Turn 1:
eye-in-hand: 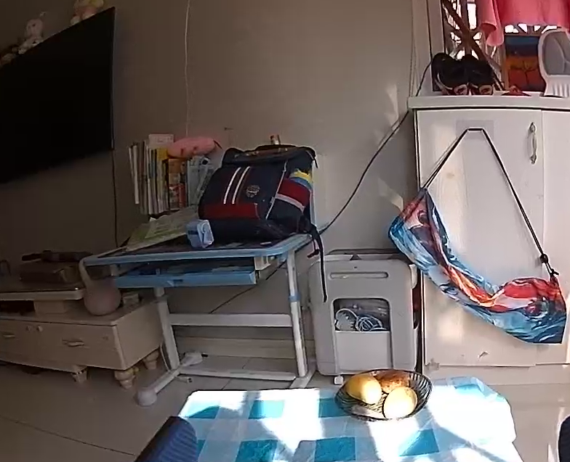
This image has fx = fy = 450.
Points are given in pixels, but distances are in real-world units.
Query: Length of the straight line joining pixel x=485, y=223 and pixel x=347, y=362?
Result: 67 cm.
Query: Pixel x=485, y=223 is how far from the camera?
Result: 128 cm.
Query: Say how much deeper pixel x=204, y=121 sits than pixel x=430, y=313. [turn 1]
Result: 42 cm.
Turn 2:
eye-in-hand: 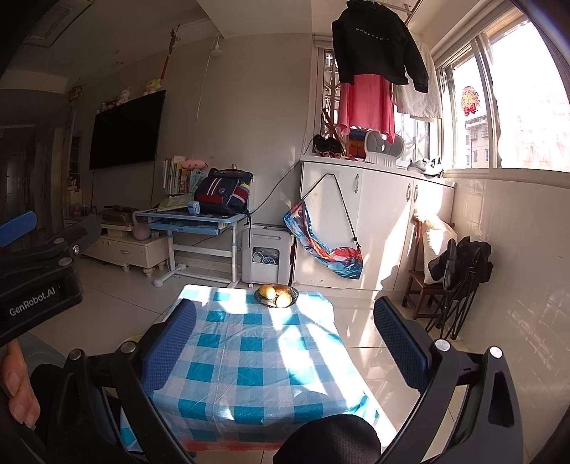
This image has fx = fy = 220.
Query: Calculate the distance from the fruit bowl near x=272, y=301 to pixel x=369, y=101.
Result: 140 cm.
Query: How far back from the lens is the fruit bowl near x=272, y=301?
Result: 68 cm.
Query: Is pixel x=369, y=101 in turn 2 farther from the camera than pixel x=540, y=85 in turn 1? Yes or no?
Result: No.
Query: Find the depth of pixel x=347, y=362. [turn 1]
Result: 151 cm.
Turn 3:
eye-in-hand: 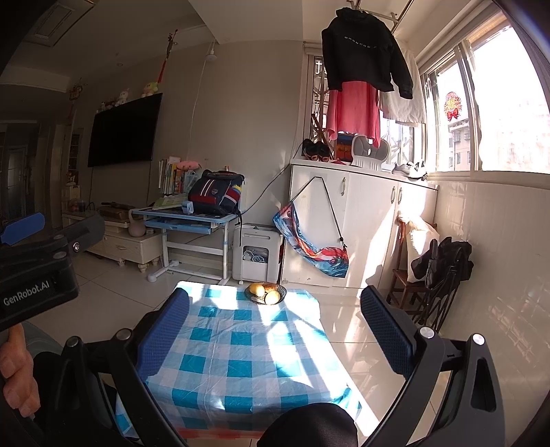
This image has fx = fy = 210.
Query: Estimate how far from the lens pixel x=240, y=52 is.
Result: 141 cm.
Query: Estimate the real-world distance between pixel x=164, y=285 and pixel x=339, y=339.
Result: 130 cm.
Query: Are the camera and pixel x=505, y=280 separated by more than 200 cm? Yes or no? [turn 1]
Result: No.
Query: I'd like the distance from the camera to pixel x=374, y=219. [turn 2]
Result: 140 cm.
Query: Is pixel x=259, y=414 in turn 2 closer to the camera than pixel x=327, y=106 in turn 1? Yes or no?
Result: Yes.
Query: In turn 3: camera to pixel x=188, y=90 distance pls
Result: 153 cm.
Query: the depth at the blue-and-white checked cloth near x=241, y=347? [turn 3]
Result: 45 cm.
